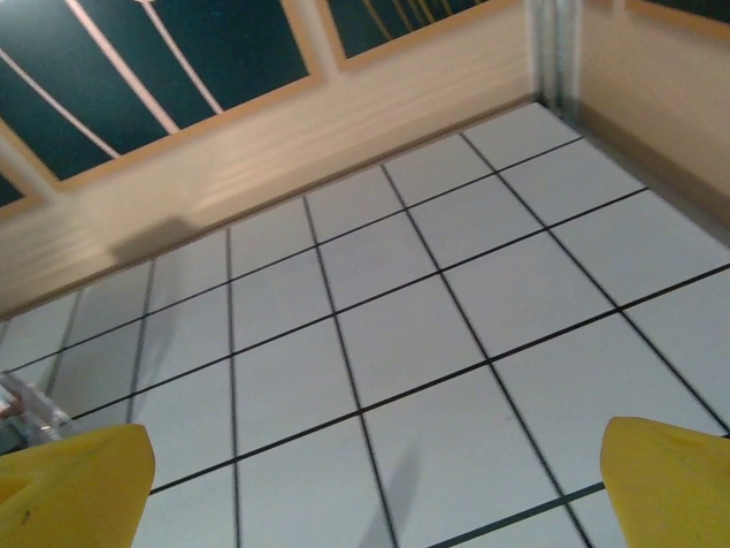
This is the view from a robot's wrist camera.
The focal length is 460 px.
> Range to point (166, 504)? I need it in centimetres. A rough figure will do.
32 centimeters
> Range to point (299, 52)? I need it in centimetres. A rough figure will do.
48 centimeters
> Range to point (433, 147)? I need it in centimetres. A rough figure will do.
53 centimeters
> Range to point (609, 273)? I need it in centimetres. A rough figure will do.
35 centimeters
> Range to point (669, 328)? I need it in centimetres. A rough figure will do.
30 centimeters
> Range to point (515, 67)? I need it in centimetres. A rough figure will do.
55 centimeters
